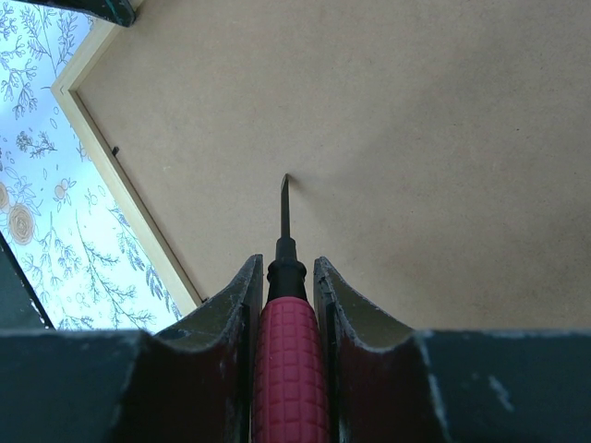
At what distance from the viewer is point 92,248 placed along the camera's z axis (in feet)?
0.994

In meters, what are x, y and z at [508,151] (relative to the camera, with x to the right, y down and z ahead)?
(0.104, -0.035, 0.174)

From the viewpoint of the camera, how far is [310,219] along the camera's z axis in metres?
0.217

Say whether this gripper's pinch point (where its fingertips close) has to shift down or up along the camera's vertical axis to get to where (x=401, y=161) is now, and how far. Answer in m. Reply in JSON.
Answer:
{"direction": "up", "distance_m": 0.051}

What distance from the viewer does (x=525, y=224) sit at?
17.4 centimetres

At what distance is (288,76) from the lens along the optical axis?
8.43 inches

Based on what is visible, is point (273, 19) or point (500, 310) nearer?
point (500, 310)

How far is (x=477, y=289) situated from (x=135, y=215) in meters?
0.233

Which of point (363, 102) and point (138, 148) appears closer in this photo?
point (363, 102)

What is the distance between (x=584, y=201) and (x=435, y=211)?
0.211 feet

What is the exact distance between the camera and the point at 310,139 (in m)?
0.213

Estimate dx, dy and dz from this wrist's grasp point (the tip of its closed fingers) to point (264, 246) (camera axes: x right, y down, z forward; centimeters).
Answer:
(-1.7, -0.2, 8.1)

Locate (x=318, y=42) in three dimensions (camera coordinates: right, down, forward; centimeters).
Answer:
(1.4, -10.3, 20.5)

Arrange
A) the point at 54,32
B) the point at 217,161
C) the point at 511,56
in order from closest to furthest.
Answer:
1. the point at 511,56
2. the point at 217,161
3. the point at 54,32

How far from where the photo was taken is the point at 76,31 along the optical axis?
11.35 inches

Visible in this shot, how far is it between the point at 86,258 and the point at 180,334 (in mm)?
285

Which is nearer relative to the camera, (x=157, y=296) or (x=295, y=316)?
(x=295, y=316)

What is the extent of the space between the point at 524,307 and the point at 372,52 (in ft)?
0.503

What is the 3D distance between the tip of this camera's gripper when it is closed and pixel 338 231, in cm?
6.9

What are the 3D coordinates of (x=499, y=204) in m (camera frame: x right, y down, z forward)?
(0.102, -0.009, 0.178)

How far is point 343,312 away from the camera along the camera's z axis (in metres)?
0.087

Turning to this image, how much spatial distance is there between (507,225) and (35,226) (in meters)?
0.375

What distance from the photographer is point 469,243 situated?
18.5 centimetres

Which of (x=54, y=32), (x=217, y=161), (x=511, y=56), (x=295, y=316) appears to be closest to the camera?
(x=295, y=316)

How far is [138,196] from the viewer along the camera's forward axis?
10.63 inches

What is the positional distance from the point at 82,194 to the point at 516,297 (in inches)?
12.58

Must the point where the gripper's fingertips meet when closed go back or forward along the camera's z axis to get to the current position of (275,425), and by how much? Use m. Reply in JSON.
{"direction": "back", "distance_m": 0.077}
